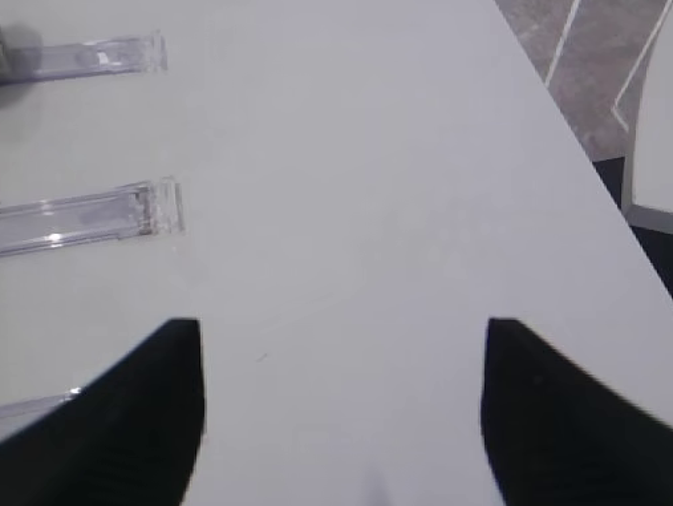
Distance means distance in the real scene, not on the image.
The spot at x=471, y=334 is how far from the spot at x=467, y=460?
Answer:
6.2 centimeters.
Answer this for the image: the spot at x=471, y=334 closer to the camera than the spot at x=455, y=67? Return a boolean.
Answer:
True
which one closer to camera, the spot at x=579, y=259 or the spot at x=12, y=486?
Answer:
The spot at x=12, y=486.
Would you say the spot at x=467, y=460 sits under 53 centimeters away from the camera? Return a boolean.
Answer:
True
Is the spot at x=487, y=274 set back farther from the camera than the spot at x=325, y=458? Return a boolean.
Answer:
True
